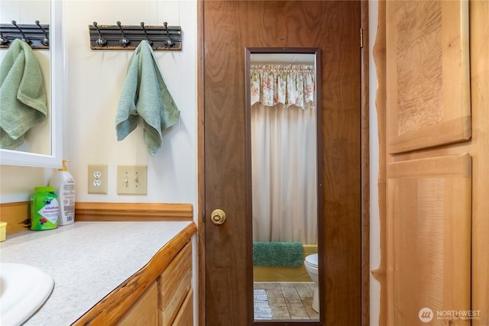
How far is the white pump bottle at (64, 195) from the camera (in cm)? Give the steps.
Edges: (58, 168), (71, 223)
Real size ≈ 23.1 cm
Size in the image = √((71 − 58)² + (223 − 168)²) = 57 px
Focal length ≈ 220 px
Depth = focal length × real size / size in the image = 220 × 23.1 / 57 = 89.2 cm
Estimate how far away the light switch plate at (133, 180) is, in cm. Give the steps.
Edges: (116, 180), (147, 180)
Real size ≈ 14.3 cm
Size in the image = 147 − 116 = 31 px
Depth = focal length × real size / size in the image = 220 × 14.3 / 31 = 101.5 cm
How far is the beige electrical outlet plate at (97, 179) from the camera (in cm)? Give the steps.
Edges: (97, 164), (97, 194)
Real size ≈ 14.0 cm
Size in the image = 194 − 164 = 30 px
Depth = focal length × real size / size in the image = 220 × 14.0 / 30 = 102.7 cm
